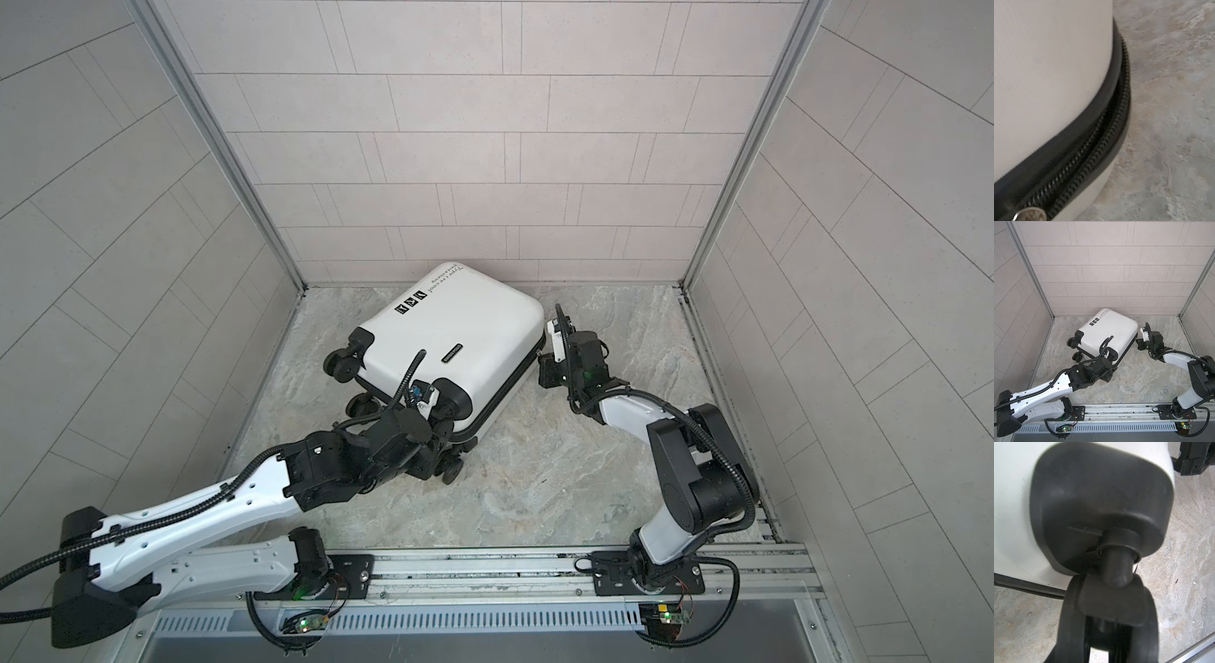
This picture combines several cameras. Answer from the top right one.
[request] Compute the depth difference, the surface at x=1202, y=53 minus the surface at x=1203, y=146.
[reply] That's about 3.7 cm.
[request] Compute the depth difference, the surface at x=1190, y=97 minus the surface at x=1095, y=207.
[reply] That's about 3.8 cm.
[request] Compute the depth difference, the surface at x=1139, y=4 minus the surface at x=1198, y=74.
[reply] That's about 4.3 cm.
[request] Quick one: depth of the surface at x=1162, y=119?
[reply] Around 23.3 cm.
[request] What is the Euclidean distance between the surface at x=1162, y=119 and the surface at x=1198, y=74?
[reply] The distance is about 4.8 cm.
[request] How far from the surface at x=1203, y=146 is the surface at x=1190, y=97?
[reply] Straight line: 3.9 cm.
